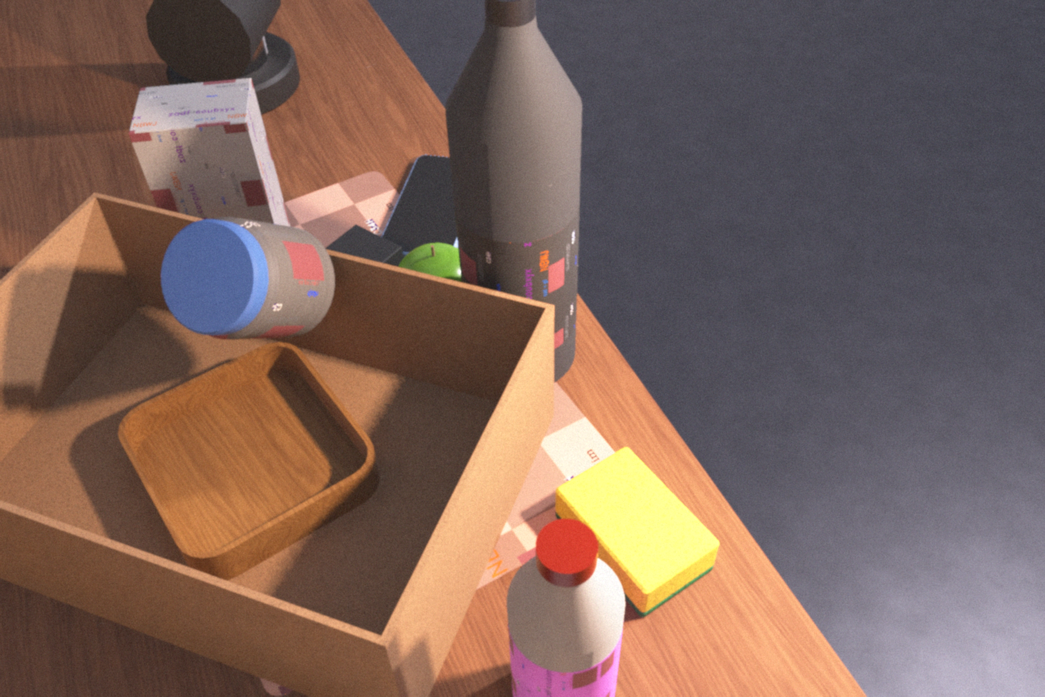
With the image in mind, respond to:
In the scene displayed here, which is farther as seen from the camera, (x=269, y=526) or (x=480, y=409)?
(x=480, y=409)

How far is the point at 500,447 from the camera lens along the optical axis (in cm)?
60.3

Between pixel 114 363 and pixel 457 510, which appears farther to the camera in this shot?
pixel 114 363

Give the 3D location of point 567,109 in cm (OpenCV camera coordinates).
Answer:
(2.8, -14.8, 58.9)

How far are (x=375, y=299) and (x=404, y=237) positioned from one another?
0.580ft

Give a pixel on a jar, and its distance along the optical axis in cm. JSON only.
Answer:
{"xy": [246, 279], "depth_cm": 59.3}

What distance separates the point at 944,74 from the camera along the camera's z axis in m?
2.505

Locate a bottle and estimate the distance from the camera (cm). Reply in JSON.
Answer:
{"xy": [565, 617], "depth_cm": 46.2}

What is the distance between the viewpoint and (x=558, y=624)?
0.464 meters

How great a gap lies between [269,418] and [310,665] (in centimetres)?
23.7

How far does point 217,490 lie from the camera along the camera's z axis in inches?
27.00

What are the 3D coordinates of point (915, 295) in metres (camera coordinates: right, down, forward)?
(0.808, -0.110, 1.950)

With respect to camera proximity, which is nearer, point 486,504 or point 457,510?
point 457,510

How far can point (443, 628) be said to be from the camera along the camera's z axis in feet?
1.904

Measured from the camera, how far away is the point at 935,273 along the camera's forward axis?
199.3 centimetres

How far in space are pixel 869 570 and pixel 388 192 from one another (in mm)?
1048

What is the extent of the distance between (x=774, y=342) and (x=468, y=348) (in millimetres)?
1283

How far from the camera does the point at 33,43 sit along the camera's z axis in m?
1.137

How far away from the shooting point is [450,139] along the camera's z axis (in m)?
0.609
